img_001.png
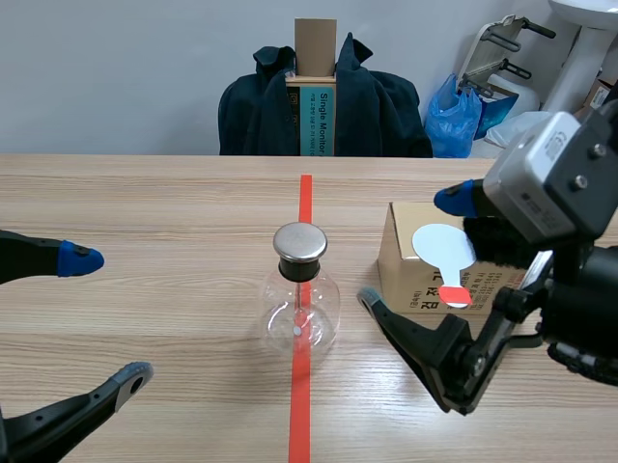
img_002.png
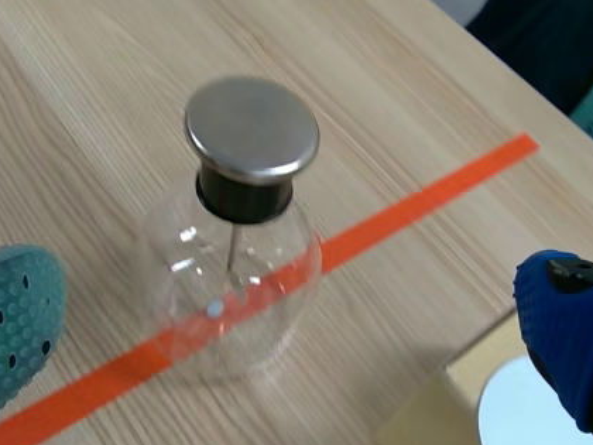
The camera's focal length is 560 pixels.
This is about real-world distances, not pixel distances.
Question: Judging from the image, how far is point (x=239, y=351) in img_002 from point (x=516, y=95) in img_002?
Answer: 37.7 centimeters

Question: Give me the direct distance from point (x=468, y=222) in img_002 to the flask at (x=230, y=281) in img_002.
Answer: 22.7 centimeters

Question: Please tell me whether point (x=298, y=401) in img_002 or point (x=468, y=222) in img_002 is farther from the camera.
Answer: point (x=468, y=222) in img_002

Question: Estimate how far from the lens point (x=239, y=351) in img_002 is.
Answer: 28.3 centimeters

